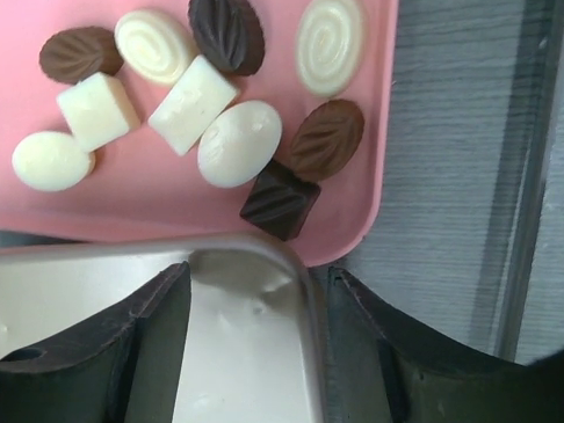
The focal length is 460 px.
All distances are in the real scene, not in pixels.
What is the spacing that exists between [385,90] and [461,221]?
6.3 centimetres

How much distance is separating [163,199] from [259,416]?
0.343 feet

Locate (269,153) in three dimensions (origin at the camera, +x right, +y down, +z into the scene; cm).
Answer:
(-0.5, -2.2, 17.8)

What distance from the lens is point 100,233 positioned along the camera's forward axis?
0.723ft

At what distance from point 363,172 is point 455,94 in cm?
4.4

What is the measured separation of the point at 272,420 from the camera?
0.163 meters

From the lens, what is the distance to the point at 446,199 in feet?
0.606

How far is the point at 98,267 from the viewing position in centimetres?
15.9

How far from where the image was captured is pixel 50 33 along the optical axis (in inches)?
7.94

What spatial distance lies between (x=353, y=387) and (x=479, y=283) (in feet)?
0.363

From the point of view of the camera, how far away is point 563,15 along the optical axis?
0.158 m

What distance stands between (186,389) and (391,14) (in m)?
0.153

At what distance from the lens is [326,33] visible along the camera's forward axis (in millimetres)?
164

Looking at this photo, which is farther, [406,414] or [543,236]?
[543,236]

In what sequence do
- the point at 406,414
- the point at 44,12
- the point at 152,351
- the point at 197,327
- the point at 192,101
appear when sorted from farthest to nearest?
1. the point at 44,12
2. the point at 192,101
3. the point at 197,327
4. the point at 152,351
5. the point at 406,414

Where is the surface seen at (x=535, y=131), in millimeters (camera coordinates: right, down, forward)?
(93, -29, 170)

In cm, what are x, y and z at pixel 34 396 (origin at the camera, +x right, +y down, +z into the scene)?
(-2.8, 2.1, 4.8)

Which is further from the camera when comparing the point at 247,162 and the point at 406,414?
the point at 247,162

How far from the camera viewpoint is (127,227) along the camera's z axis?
219mm

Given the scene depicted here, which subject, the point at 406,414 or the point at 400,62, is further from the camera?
the point at 400,62

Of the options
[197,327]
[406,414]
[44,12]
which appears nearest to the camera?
[406,414]

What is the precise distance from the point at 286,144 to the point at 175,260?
0.068m

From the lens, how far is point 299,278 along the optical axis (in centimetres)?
15.1
